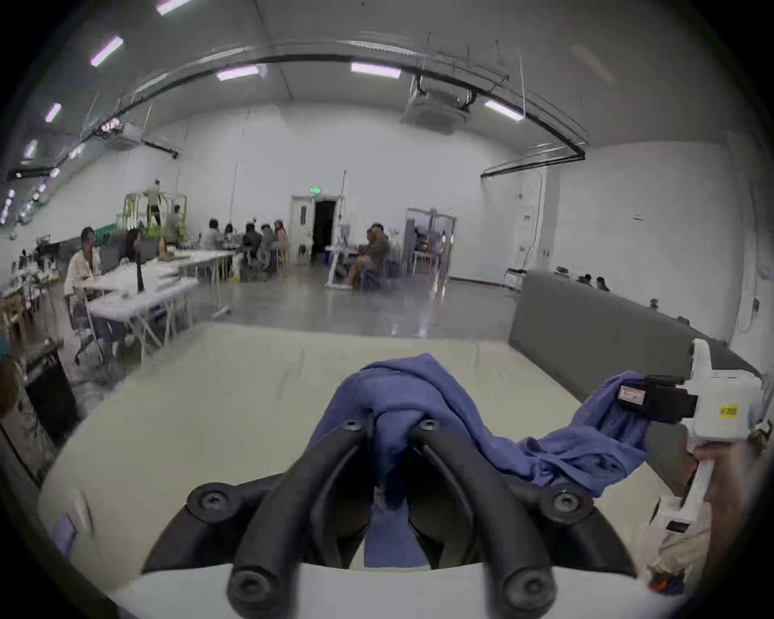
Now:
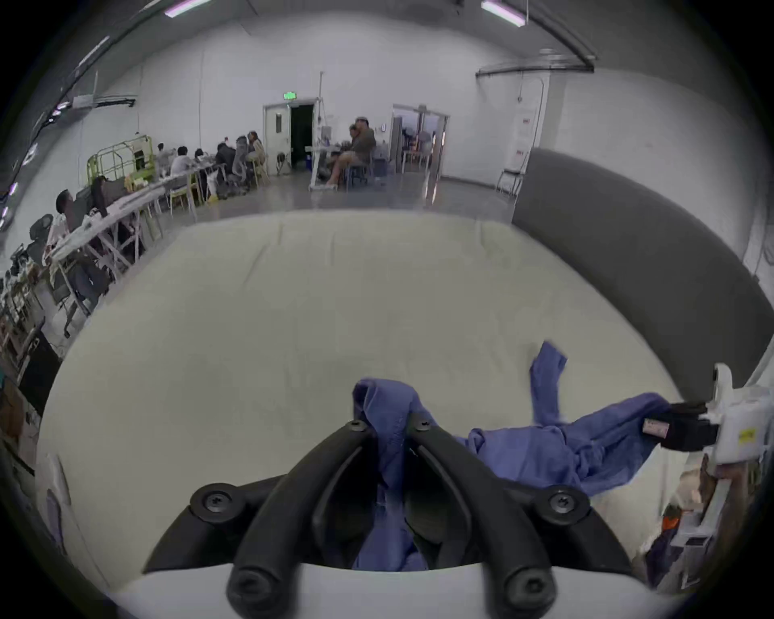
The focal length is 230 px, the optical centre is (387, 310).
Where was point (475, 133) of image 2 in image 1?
[481, 233]
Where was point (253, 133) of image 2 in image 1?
[279, 222]
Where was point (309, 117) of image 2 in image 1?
[331, 212]
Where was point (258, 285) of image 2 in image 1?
[284, 412]
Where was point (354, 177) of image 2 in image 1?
[368, 279]
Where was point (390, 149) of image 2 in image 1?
[402, 252]
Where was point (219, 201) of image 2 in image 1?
[241, 282]
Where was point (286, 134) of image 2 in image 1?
[309, 228]
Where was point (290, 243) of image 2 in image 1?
[310, 371]
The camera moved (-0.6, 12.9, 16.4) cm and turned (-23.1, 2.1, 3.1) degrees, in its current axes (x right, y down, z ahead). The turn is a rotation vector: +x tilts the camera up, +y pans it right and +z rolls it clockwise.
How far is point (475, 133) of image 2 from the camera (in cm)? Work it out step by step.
Same point in image 1: (481, 233)
Lens distortion: too large to triangulate
Depth by eye ≈ 540.3 cm
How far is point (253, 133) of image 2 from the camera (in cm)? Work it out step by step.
Same point in image 1: (279, 222)
Lens distortion: too large to triangulate
Depth by eye ≈ 340.9 cm
